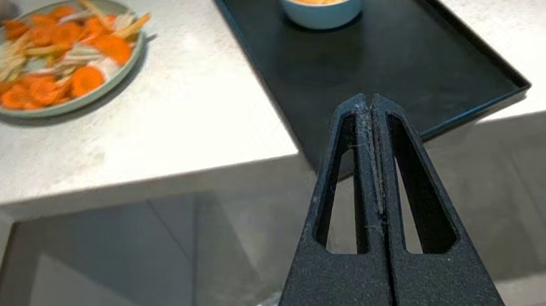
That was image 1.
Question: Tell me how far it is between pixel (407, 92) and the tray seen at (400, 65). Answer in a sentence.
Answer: The tray seen at (400, 65) lies at a distance from pixel (407, 92) of about 0.041 meters.

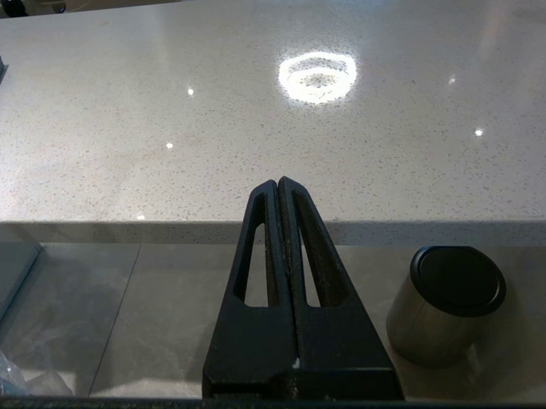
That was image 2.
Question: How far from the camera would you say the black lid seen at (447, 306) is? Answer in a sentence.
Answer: In camera coordinates, the black lid seen at (447, 306) has a depth of 0.814 meters.

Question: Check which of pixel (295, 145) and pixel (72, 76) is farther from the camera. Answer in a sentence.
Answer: Seen from the camera, of pixel (295, 145) and pixel (72, 76) the further one is pixel (72, 76).

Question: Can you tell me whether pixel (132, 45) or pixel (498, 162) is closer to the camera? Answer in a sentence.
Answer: Depth-wise, of pixel (132, 45) and pixel (498, 162), the nearer is pixel (498, 162).

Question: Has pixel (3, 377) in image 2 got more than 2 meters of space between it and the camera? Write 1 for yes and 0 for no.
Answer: 0

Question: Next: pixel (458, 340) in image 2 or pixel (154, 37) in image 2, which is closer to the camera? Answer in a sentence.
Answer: Comparing pixel (458, 340) in image 2 with pixel (154, 37) in image 2, the nearer to the camera is pixel (154, 37) in image 2.

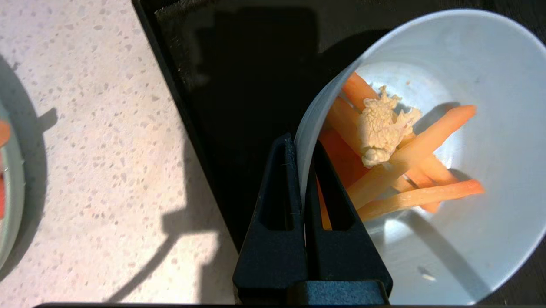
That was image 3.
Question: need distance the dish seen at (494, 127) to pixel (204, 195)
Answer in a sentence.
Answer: A straight line from the dish seen at (494, 127) to pixel (204, 195) would be 0.163 meters long.

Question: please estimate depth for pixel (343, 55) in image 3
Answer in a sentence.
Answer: The distance between the lens and pixel (343, 55) in image 3 is 0.162 meters.

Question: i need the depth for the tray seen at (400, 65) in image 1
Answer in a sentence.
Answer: The distance from the camera to the tray seen at (400, 65) in image 1 is 0.509 meters.

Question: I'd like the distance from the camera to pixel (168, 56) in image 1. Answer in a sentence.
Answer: Along the camera's viewing axis, pixel (168, 56) in image 1 is 0.578 meters out.

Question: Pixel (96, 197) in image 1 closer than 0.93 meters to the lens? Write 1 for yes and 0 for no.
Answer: 1

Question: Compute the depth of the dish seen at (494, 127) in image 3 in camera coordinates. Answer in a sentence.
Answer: In camera coordinates, the dish seen at (494, 127) in image 3 has a depth of 0.141 meters.

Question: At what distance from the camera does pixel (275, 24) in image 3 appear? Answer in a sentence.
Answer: Relative to the camera, pixel (275, 24) in image 3 sits at a depth of 0.161 meters.

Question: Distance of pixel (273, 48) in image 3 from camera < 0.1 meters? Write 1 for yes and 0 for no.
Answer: 0

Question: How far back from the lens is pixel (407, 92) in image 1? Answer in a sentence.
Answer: Relative to the camera, pixel (407, 92) in image 1 sits at a depth of 0.483 meters.

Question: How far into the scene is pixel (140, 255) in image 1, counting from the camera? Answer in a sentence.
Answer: Judging by eye, pixel (140, 255) in image 1 is 0.864 meters from the camera.

